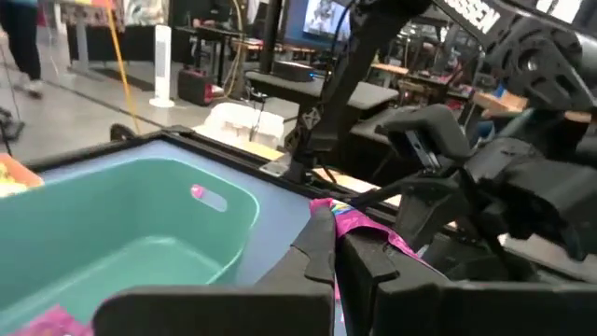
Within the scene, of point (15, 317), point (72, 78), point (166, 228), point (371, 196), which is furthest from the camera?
point (72, 78)

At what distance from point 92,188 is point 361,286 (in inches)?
14.86

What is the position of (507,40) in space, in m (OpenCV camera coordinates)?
(0.177, -0.111, 0.255)

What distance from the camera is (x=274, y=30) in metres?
1.10

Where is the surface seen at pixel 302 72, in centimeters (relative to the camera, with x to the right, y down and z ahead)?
(0.7, -35.8, 110.6)

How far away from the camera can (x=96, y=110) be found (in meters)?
3.26

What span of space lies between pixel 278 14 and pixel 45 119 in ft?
9.47

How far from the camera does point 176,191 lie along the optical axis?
1.337ft

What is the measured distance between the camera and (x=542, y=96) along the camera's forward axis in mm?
235

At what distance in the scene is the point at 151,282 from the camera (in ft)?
1.20

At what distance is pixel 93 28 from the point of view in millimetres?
4470

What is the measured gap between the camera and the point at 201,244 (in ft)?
1.34

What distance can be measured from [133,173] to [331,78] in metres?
0.34

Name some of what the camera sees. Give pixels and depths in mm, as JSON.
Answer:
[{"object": "packet", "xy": [350, 221], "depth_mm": 89}]

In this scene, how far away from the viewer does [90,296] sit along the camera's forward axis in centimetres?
33.2

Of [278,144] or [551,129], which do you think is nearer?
[551,129]

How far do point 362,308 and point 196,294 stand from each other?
0.05 m

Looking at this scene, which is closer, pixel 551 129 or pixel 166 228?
pixel 551 129
